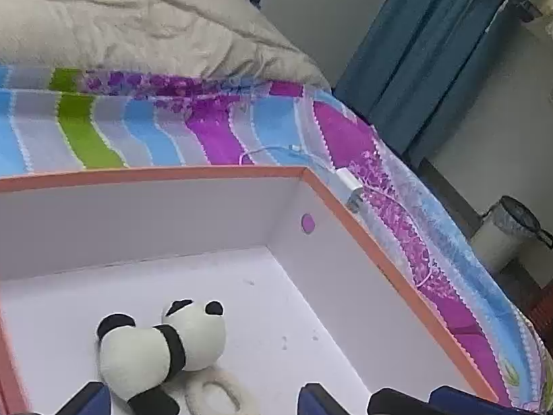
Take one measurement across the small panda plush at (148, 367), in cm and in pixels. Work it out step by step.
True span ≈ 9.9 cm
Edges: (101, 377), (221, 352)
Span in pixels = √((221 - 101)² + (377 - 352)²) = 123 px
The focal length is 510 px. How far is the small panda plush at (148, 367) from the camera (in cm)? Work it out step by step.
Distance from the camera = focal length · true span / span in pixels = 510 · 9.9 / 123 = 41.0 cm
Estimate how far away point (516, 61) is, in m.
1.776
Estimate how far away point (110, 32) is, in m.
0.713
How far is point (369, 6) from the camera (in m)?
2.036
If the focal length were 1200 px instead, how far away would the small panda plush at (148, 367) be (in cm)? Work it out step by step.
Distance from the camera = focal length · true span / span in pixels = 1200 · 9.9 / 123 = 96.6 cm
